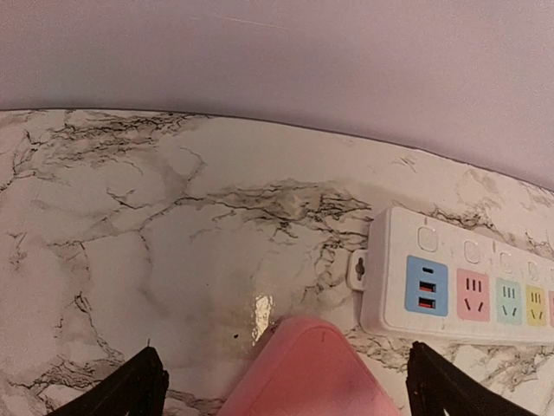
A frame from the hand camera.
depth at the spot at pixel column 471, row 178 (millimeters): 252
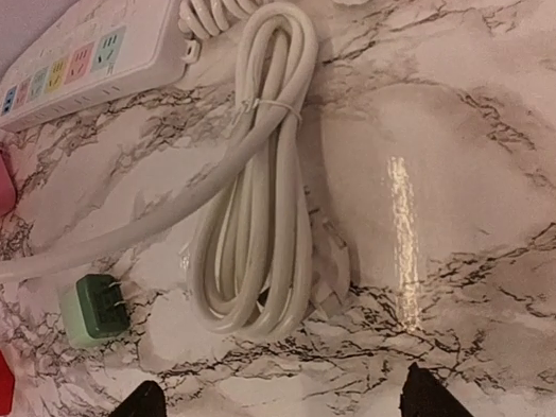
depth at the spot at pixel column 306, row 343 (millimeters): 166
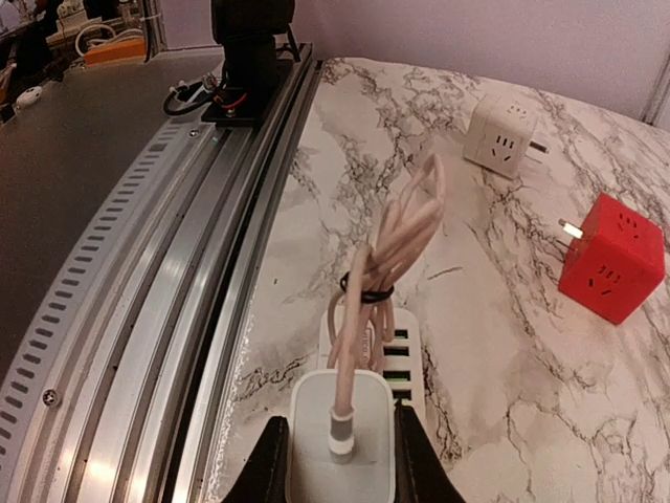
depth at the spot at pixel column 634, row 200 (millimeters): 304
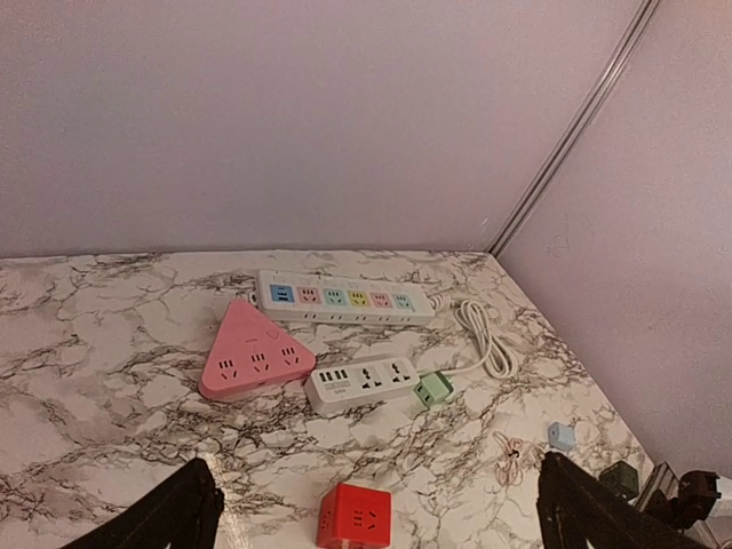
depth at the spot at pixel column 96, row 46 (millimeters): 307
